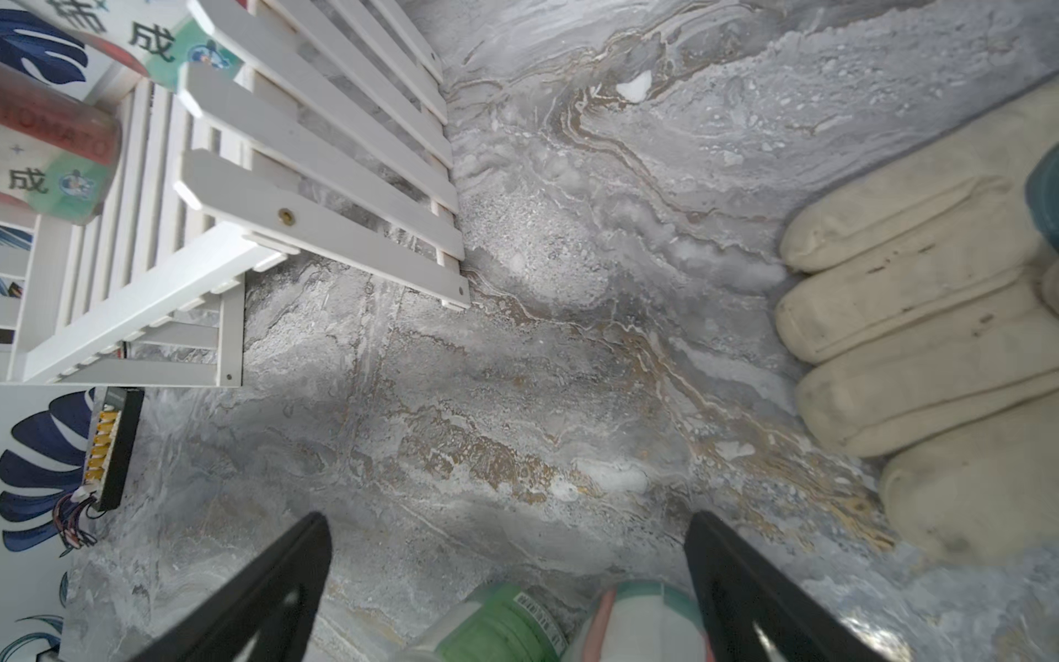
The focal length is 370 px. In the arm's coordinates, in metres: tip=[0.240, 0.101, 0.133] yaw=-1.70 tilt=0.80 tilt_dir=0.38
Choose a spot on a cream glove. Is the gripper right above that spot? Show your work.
Cream glove: at (918, 320)
Going straight down, the gripper lands at: (618, 468)
Error right in the picture ≈ 0.129 m
Error up in the picture ≈ 0.065 m
Picture right, in the arm's axes = (cos(yaw), sin(yaw)) = (cos(-1.70), sin(-1.70)) = (-0.129, -0.992)
Picture up, in the arm's axes = (-sin(yaw), cos(yaw)) = (0.992, -0.129)
Move = error right × picture right + error up × picture up = 0.129 × (-0.129, -0.992) + 0.065 × (0.992, -0.129) = (0.048, -0.136) m
Goal = tip + move = (0.240, 0.101) + (0.048, -0.136) = (0.288, -0.035) m
Distance to move = √(0.048² + (-0.136)²) = 0.144 m
Lined up (within 0.02 m)? 0.144 ≥ 0.02, so no
